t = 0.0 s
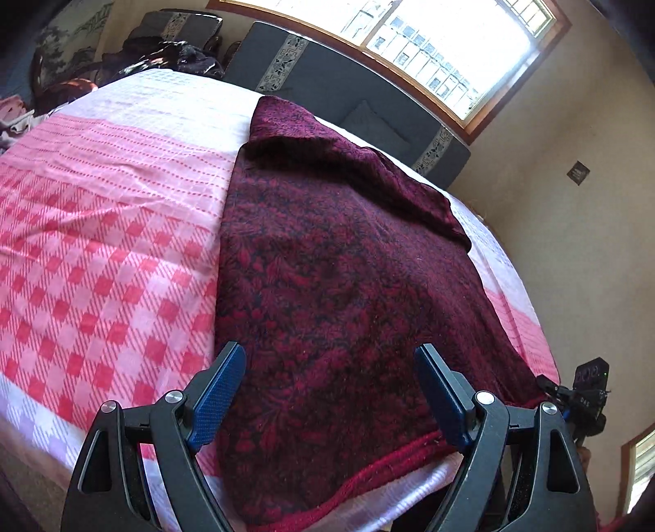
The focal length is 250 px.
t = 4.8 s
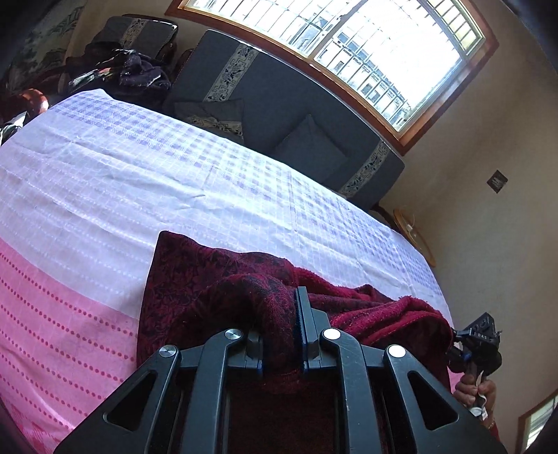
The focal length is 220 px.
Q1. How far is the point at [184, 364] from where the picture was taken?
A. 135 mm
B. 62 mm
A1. B

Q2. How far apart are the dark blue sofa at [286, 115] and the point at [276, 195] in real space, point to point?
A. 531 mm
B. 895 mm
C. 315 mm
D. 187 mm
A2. B

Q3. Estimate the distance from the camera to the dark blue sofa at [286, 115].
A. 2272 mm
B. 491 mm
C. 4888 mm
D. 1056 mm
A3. D

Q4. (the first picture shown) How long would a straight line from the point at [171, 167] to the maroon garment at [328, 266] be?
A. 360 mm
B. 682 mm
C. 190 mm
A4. C

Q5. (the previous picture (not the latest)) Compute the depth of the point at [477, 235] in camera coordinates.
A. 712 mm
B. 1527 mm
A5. A

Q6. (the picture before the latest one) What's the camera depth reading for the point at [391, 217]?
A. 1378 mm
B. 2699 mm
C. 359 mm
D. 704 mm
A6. C

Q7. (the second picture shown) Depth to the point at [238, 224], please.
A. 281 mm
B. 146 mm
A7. A

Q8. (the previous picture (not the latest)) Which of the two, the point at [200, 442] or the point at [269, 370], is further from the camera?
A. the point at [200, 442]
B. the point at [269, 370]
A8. B

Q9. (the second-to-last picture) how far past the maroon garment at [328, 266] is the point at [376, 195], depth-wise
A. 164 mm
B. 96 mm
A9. A

